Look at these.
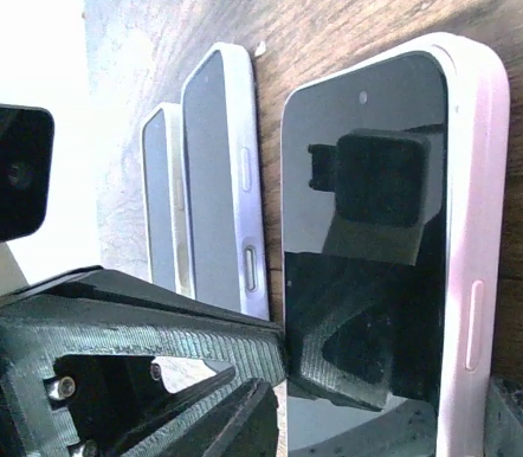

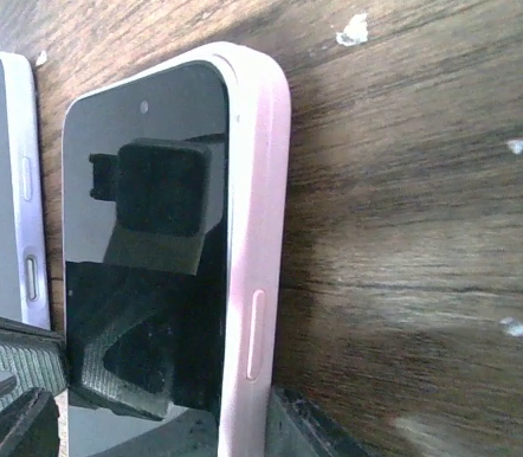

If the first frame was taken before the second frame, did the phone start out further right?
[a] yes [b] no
a
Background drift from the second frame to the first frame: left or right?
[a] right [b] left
a
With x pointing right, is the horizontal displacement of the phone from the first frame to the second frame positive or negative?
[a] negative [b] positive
a
